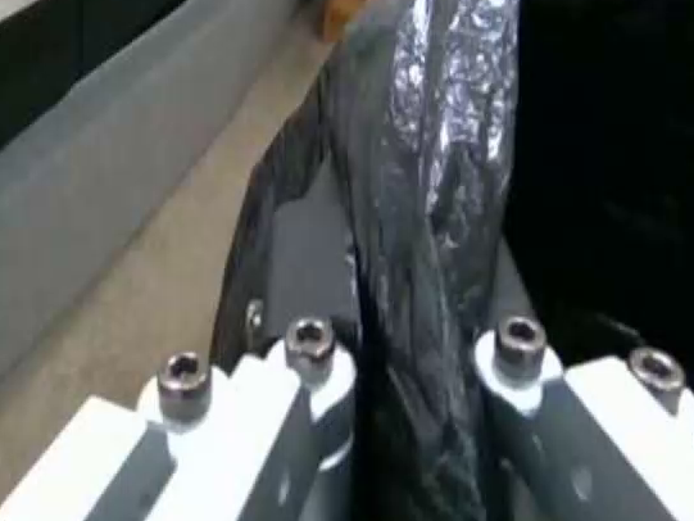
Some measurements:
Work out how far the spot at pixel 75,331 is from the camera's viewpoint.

~27.1 inches

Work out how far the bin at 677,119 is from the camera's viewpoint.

~7.8 inches

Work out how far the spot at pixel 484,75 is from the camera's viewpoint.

~4.4 inches

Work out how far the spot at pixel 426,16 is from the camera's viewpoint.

~4.7 inches

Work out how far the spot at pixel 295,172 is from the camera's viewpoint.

~5.4 inches

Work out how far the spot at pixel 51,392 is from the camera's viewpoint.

~25.1 inches

